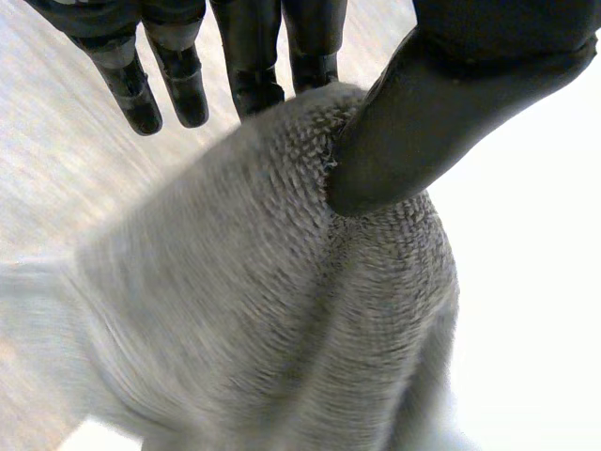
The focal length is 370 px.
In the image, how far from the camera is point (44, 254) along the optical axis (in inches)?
20.60

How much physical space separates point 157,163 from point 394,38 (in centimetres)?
71.1

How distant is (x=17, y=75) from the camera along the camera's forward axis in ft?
1.716

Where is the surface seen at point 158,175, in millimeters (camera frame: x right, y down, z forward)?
(-241, -90, 619)

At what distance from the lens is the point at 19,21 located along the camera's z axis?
20.88 inches

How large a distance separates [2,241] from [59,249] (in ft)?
0.220

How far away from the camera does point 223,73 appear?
695mm

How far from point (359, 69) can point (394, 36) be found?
17.8 cm

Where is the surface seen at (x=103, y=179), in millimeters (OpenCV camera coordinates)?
(-309, -76, 572)

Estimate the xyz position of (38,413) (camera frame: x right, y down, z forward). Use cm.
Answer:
(-36.4, 25.6, 50.5)

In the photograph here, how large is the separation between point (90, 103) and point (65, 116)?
42 millimetres

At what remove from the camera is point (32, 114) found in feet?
1.735

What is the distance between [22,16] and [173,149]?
0.273 meters

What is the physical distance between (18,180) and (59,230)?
8.6 centimetres

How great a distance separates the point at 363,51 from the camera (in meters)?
0.898

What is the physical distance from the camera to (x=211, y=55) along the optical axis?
2.254 ft

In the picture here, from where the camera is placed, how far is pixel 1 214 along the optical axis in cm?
50.0

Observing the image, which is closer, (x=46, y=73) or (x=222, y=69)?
(x=46, y=73)

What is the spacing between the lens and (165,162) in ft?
2.055

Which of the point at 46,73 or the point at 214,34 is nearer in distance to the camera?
the point at 46,73
